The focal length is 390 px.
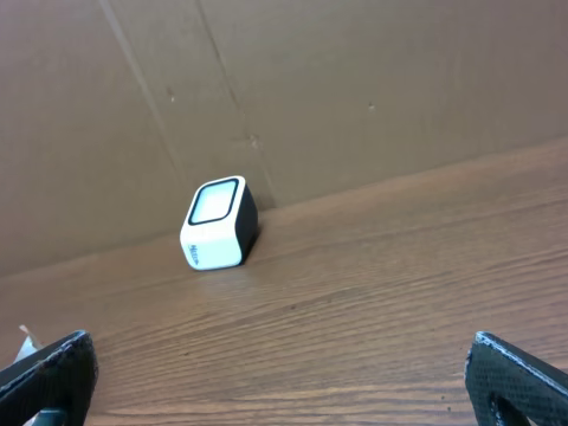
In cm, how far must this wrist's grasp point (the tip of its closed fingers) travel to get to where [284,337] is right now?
29.2

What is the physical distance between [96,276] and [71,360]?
652mm

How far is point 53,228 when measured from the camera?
0.787 meters

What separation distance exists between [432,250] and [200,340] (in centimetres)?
26.9

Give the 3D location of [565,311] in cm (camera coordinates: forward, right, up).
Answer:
(29.5, 21.6, -7.6)

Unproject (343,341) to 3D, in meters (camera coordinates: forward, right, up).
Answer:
(0.345, 0.054, -0.115)

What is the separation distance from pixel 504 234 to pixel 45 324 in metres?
0.628

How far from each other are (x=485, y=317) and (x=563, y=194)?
208mm

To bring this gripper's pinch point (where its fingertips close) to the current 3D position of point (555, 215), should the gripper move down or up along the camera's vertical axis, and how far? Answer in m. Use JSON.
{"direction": "up", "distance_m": 0.031}

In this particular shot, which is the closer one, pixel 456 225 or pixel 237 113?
pixel 456 225

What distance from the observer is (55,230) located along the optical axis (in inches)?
31.01

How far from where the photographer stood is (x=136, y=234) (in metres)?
0.755

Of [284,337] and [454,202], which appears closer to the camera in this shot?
[284,337]

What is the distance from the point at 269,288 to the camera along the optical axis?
45.8 centimetres

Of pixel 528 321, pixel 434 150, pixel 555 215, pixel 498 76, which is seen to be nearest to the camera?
pixel 528 321

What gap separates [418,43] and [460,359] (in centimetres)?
41.4

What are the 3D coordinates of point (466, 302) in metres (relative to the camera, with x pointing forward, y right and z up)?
(0.336, 0.160, -0.078)

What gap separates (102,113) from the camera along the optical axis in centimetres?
64.7

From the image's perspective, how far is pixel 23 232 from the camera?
808mm

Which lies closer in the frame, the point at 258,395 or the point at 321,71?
the point at 258,395

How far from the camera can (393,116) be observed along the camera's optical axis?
1.868 feet

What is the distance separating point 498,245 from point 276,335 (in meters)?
0.241

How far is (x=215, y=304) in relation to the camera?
0.466 meters

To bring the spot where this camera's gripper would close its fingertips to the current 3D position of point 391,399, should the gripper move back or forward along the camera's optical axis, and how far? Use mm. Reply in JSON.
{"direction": "forward", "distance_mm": 185}

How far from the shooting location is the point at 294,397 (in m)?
0.310

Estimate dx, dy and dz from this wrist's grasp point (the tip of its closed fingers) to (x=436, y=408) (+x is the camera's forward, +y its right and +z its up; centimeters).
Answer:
(16.8, 10.6, -10.0)

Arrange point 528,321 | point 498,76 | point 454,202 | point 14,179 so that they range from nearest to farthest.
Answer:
1. point 528,321
2. point 454,202
3. point 498,76
4. point 14,179
